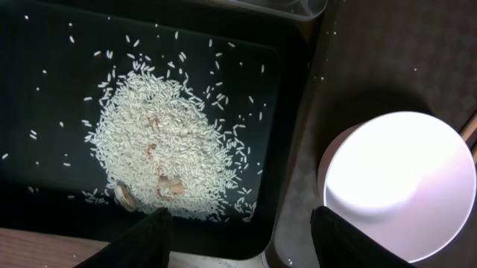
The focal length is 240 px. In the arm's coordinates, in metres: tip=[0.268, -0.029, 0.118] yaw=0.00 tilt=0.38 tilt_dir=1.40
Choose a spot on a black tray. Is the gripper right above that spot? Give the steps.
Black tray: at (37, 48)
Where the gripper would land: (229, 161)
Gap right in the image ≈ -0.164 m
Gap up in the image ≈ 0.098 m
Image right, in the arm's axes = (cos(yaw), sin(yaw)) = (cos(0.00), sin(0.00)) = (1.000, 0.000)
Image up, in the arm's axes = (-sin(yaw), cos(yaw)) = (0.000, 1.000)
Move = gap right · image right + gap up · image up = -0.164 · (1.000, 0.000) + 0.098 · (0.000, 1.000) = (-0.164, 0.098) m
Goal = tip + move = (0.268, -0.029) + (-0.164, 0.098) = (0.104, 0.069) m
Distance to move = √((-0.164)² + 0.098²) = 0.191 m
Lined up (within 0.02 m)? 0.191 ≥ 0.02, so no
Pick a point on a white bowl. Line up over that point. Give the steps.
White bowl: at (396, 170)
Where the gripper would land: (229, 161)
Gap right in the image ≈ 0.157 m
Gap up in the image ≈ -0.009 m
Image right, in the arm's axes = (cos(yaw), sin(yaw)) = (cos(0.00), sin(0.00)) = (1.000, 0.000)
Image up, in the arm's axes = (-sin(yaw), cos(yaw)) = (0.000, 1.000)
Move = gap right · image right + gap up · image up = 0.157 · (1.000, 0.000) + (-0.009) · (0.000, 1.000) = (0.157, -0.009) m
Goal = tip + move = (0.268, -0.029) + (0.157, -0.009) = (0.425, -0.038) m
Distance to move = √(0.157² + (-0.009)²) = 0.157 m
Lined up already (within 0.02 m)? 0.157 ≥ 0.02, so no
